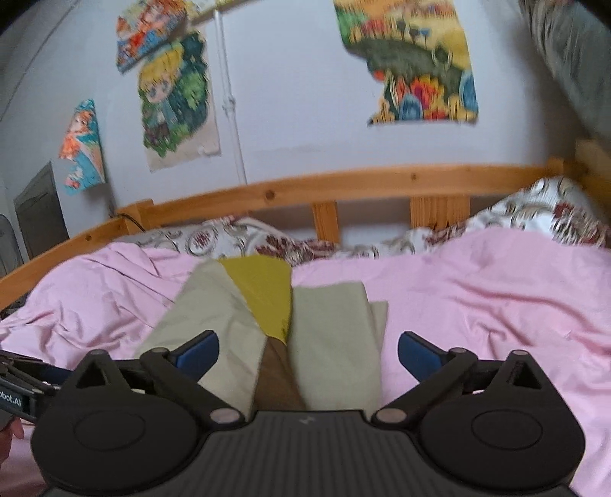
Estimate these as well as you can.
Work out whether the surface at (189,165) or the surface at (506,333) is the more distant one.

The surface at (189,165)

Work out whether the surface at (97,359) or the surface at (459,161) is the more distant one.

The surface at (459,161)

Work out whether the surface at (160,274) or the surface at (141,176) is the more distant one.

The surface at (141,176)

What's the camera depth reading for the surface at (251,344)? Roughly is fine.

260 millimetres

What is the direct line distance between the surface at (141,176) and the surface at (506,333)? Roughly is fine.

921 millimetres

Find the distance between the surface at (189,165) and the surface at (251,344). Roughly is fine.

582 millimetres

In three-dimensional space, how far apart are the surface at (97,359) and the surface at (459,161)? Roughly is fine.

622 millimetres

